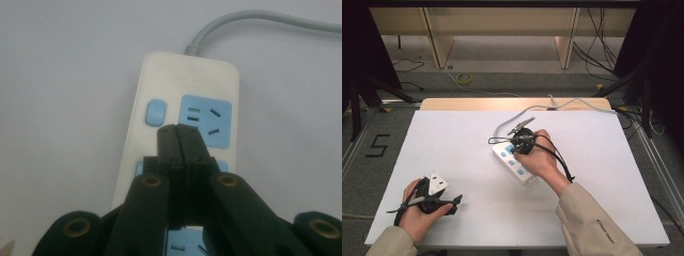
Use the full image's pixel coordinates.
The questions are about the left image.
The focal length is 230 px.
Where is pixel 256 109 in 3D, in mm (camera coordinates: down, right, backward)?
(-16, 70, -198)

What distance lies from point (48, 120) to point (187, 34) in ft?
0.470

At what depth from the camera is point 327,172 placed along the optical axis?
0.186 m

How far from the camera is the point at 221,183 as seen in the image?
72mm

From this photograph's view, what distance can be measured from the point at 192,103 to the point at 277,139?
3.16 inches

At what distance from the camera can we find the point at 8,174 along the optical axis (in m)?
0.159

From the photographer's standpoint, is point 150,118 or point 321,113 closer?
point 150,118

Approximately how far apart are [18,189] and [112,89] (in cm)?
10.2

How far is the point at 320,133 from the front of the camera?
0.647ft

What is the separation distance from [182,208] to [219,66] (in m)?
0.124

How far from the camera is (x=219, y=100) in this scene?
16.4cm

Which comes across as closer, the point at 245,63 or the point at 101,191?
the point at 101,191

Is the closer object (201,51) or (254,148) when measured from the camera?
(254,148)

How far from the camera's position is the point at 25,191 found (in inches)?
6.17

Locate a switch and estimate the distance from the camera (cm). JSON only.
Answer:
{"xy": [156, 112], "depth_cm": 15.6}

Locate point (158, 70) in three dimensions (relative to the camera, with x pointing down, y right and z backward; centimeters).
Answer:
(-4.3, -0.9, -16.9)

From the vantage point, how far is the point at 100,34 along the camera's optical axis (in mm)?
207

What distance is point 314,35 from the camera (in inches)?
9.13
